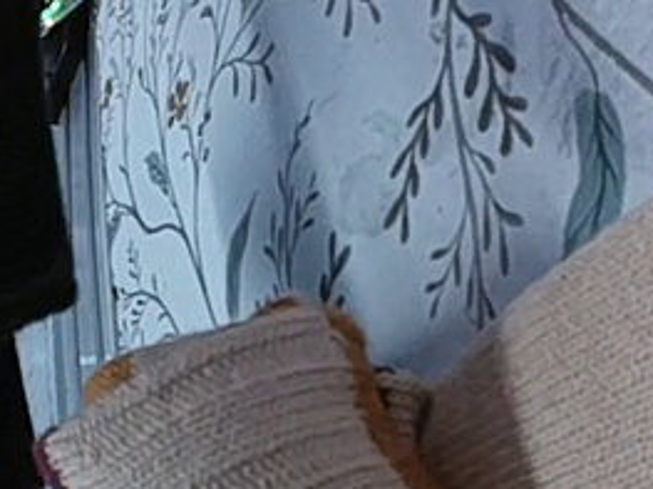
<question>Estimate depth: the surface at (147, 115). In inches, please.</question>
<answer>10.7</answer>
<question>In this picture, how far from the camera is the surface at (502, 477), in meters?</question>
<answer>0.096</answer>
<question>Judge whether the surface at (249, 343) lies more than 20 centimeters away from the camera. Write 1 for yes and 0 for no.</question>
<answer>0</answer>
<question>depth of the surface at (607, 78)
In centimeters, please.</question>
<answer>10.4</answer>
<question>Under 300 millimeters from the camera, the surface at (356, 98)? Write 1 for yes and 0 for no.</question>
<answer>1</answer>
